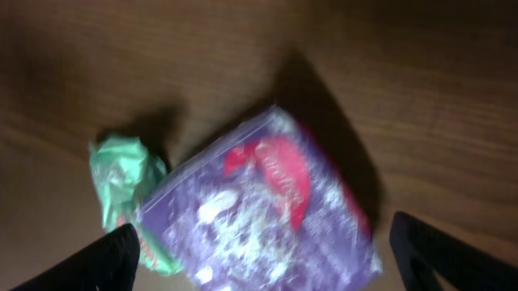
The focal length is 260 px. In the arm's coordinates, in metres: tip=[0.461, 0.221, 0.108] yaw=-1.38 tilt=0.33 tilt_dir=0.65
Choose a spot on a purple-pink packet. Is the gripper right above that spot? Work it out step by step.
Purple-pink packet: at (252, 214)
Where the gripper would land: (270, 194)
Error right in the image ≈ -0.010 m
Error up in the image ≈ -0.011 m
Image right, in the arm's axes = (cos(yaw), sin(yaw)) = (cos(-1.38), sin(-1.38)) = (0.190, -0.982)
Image up, in the arm's axes = (-sin(yaw), cos(yaw)) = (0.982, 0.190)
Move = error right * image right + error up * image up = -0.010 * (0.190, -0.982) + (-0.011) * (0.982, 0.190) = (-0.013, 0.008) m
Target = tip + move = (0.461, 0.221) + (-0.013, 0.008) = (0.448, 0.229) m
Length of the move = sqrt((-0.013)^2 + 0.008^2) = 0.015 m
Lined up (within 0.02 m)? 0.015 < 0.02, so yes
